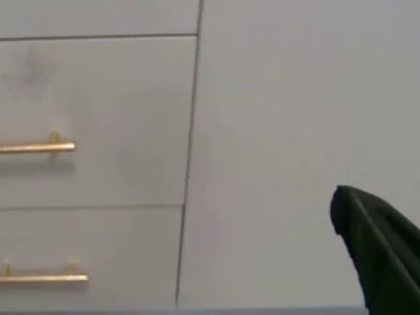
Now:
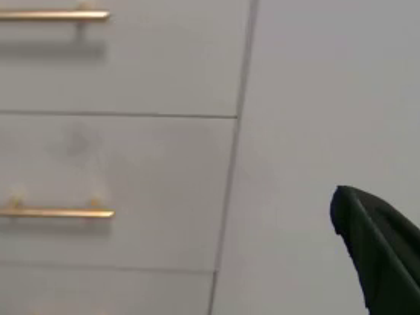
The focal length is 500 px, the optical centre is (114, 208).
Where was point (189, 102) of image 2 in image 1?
[146, 21]
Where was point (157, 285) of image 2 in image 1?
[126, 224]
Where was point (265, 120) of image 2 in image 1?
[226, 38]
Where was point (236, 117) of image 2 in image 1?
[196, 35]
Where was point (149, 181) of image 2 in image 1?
[111, 111]
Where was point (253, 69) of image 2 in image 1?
out of view
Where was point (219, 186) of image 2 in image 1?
[183, 112]
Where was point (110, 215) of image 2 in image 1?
[72, 147]
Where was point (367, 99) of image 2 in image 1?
[328, 9]
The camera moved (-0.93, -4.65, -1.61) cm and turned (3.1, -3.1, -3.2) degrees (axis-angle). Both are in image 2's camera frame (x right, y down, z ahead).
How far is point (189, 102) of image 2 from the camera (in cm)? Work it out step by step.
In image 1: (146, 21)
Lens distortion: small
Corrected for the turn = (146, 21) rotated by (-3.1, 3.1, 3.2) degrees = (182, 53)
Parallax in y = 53 - 102 = -49 px
Pixels from centre = 53 - 208 = -155 px
Depth = (focal length * move down - pixels from centre * move ahead) / parallax = (500 * (-4.65) - (-155) * (-1.61)) / (-49) = (-2325 - 249.55) / (-49) = -2574.55 / (-49) = 52.5 cm
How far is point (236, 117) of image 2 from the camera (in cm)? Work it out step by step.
In image 1: (196, 35)
Lens distortion: small
Corrected for the turn = (196, 35) rotated by (-3.1, 3.1, 3.2) degrees = (231, 69)
Parallax in y = 69 - 117 = -48 px
Pixels from centre = 69 - 208 = -139 px
Depth = (focal length * move down - pixels from centre * move ahead) / parallax = (500 * (-4.65) - (-139) * (-1.61)) / (-48) = (-2325 - 223.79) / (-48) = -2548.79 / (-48) = 53.1 cm
